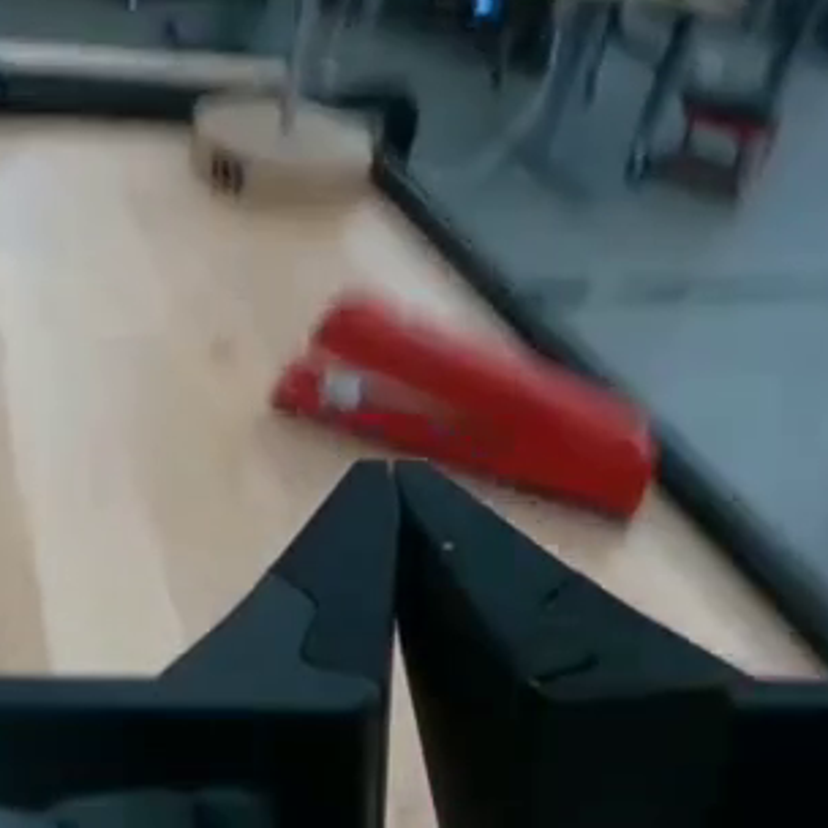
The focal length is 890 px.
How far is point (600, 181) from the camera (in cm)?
330.8
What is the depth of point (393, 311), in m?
0.41
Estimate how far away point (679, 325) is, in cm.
244.0
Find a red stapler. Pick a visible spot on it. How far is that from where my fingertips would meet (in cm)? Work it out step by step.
Where the fingertips would meet: at (388, 491), depth ≈ 10.9 cm
Red stapler: at (450, 396), depth ≈ 40.5 cm
Ahead = object depth - fingertip depth = 40.5 - 10.9 = 29.6 cm
Right of the fingertips ≈ 5.7 cm
Down from the fingertips ≈ 0.7 cm
Straight-line distance = √(ahead² + right² + down²) = √(29.6² + 5.7² + 0.7²) = 30.2 cm
